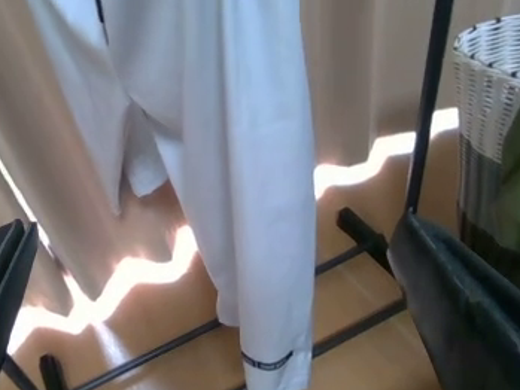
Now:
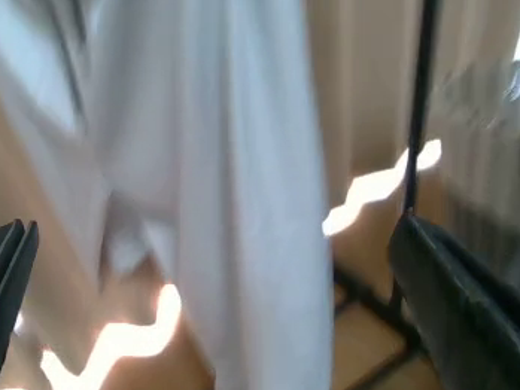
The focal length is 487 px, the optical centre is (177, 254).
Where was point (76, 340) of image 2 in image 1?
[95, 265]
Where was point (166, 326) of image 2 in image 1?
[182, 259]
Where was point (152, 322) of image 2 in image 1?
[169, 253]
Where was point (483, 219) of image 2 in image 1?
[490, 168]
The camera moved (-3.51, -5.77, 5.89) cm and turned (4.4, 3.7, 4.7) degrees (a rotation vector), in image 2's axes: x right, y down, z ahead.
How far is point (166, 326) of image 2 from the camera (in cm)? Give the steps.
In image 1: (182, 259)
Lens distortion: small
Without the rotation = (182, 259) rotated by (-4.4, -3.7, -4.7) degrees = (152, 297)
Shift in y = 297 - 326 = -29 px
Pixels from centre = 297 - 254 = 43 px
Depth = (focal length * move down - pixels from centre * move ahead) / shift = (487 * (-5.77) - 43 * 5.89) / (-29) = (-2809.99 - 253.27) / (-29) = -3063.26 / (-29) = 105.6 cm
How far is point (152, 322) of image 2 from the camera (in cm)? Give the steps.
In image 1: (169, 253)
Lens distortion: small
Without the rotation = (169, 253) rotated by (-4.4, -3.7, -4.7) degrees = (139, 292)
Shift in y = 292 - 322 = -30 px
Pixels from centre = 292 - 254 = 38 px
Depth = (focal length * move down - pixels from centre * move ahead) / shift = (487 * (-5.77) - 38 * 5.89) / (-30) = (-2809.99 - 223.82) / (-30) = -3033.81 / (-30) = 101.1 cm
